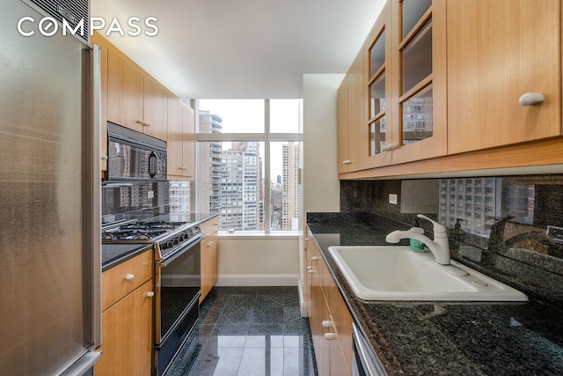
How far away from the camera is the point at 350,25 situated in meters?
1.65

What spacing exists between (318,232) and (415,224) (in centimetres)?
68

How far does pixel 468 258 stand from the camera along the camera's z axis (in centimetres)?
103

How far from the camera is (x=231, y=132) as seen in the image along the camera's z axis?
3.31 metres

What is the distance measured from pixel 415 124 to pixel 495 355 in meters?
0.74

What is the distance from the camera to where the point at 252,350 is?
1.90 metres

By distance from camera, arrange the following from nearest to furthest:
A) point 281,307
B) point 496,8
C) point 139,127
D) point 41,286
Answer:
1. point 496,8
2. point 41,286
3. point 139,127
4. point 281,307

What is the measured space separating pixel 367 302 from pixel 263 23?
1764 mm

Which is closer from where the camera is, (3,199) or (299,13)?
(3,199)

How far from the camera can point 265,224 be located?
3.34 meters

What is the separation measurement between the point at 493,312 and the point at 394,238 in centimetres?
44

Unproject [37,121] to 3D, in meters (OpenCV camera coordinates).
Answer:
(-0.71, -0.19, 0.68)

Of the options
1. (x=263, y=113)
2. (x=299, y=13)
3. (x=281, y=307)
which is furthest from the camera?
(x=263, y=113)

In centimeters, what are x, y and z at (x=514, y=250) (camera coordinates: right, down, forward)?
(82, 22, 83)

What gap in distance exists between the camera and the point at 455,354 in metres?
0.50

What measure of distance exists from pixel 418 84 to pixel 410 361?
879 millimetres

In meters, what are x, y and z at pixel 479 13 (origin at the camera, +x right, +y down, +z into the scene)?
(0.48, -0.43, 0.58)

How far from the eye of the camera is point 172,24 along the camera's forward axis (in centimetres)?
162

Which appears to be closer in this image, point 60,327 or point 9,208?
point 9,208

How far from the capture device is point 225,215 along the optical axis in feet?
11.0

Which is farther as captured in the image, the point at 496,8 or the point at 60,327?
the point at 60,327

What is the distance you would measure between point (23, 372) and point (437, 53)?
1533mm

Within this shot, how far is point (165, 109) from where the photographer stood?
7.53 feet
